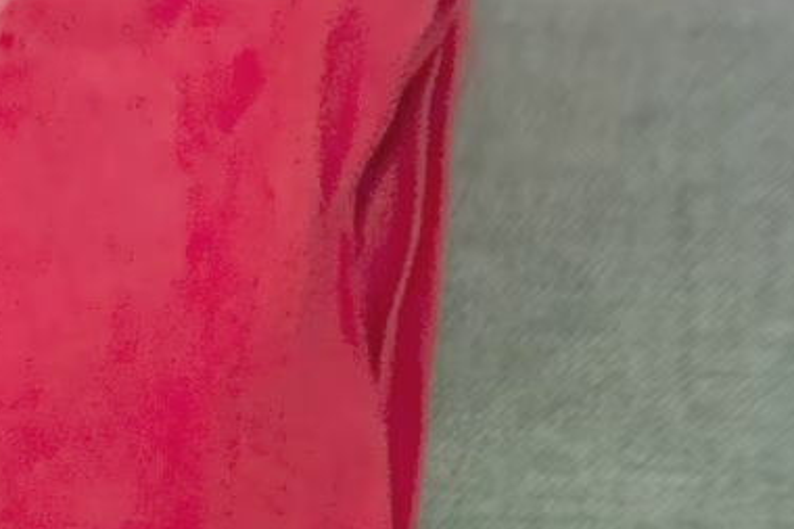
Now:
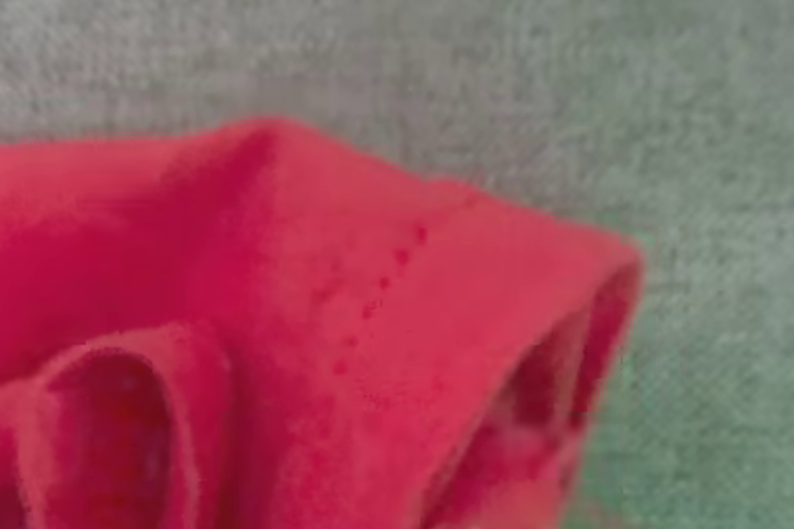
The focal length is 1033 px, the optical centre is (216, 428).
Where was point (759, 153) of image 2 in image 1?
[648, 432]
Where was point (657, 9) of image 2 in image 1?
[577, 320]
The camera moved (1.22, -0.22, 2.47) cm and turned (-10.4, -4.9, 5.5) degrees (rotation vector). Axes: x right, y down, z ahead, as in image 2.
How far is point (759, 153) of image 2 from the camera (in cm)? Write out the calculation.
Match in image 1: (648, 432)
Lens distortion: small
With the camera's turn undone = (648, 432) rotated by (10.4, 4.9, -5.5) degrees = (755, 190)
Shift in y = 190 - 153 = 37 px
Pixels from centre = 190 - 428 = -238 px
Depth = (focal length * move down - pixels from centre * move ahead) / shift = (1033 * (-0.22) - (-238) * 2.47) / 37 = (-227.26 - (-587.86)) / 37 = 360.6 / 37 = 9.7 cm
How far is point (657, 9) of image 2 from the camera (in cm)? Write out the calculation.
Match in image 1: (577, 320)
Lens distortion: small
With the camera's turn undone = (577, 320) rotated by (10.4, 4.9, -5.5) degrees = (674, 75)
Shift in y = 75 - 9 = 66 px
Pixels from centre = 75 - 428 = -353 px
Depth = (focal length * move down - pixels from centre * move ahead) / shift = (1033 * (-0.22) - (-353) * 2.47) / 66 = (-227.26 - (-871.91)) / 66 = 644.65 / 66 = 9.8 cm
